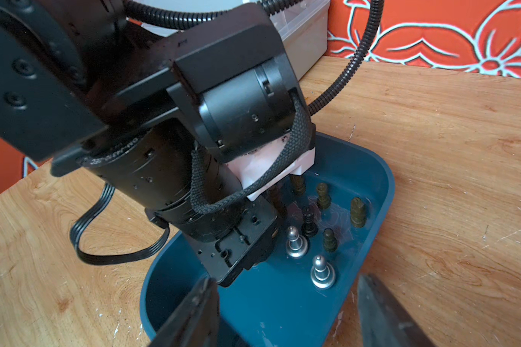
How long is a straight line from the fingertips to the silver pawn at (297,245)?
Answer: 0.193 m
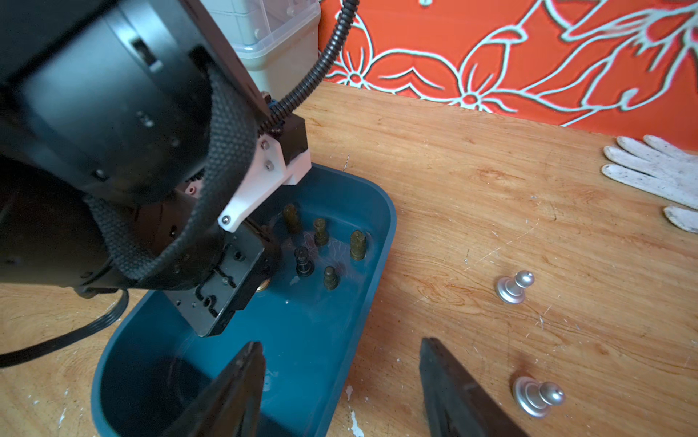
How long is a straight line from the fingertips to the silver pawn at (510,287)?
Answer: 0.219 m
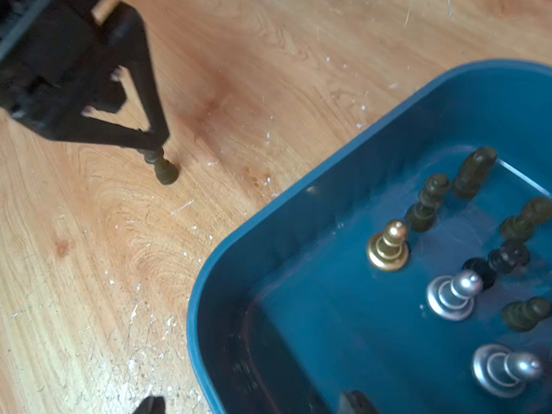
How long is a straight line from the fingertips to the shiny gold chess pawn at (388,250)?
Answer: 0.150 m
